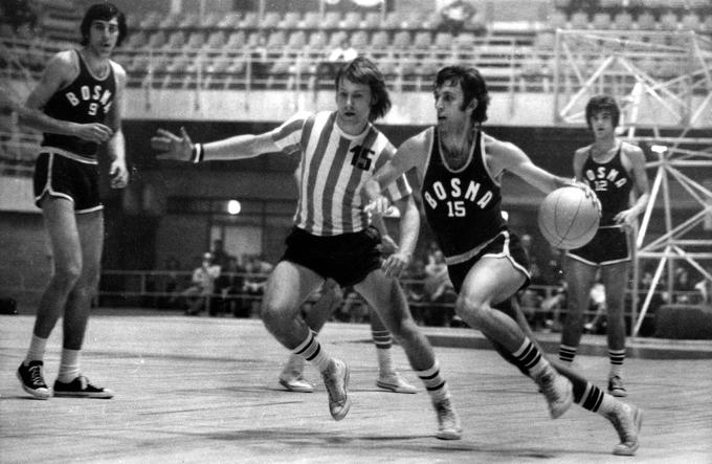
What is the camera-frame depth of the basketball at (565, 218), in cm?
577.3
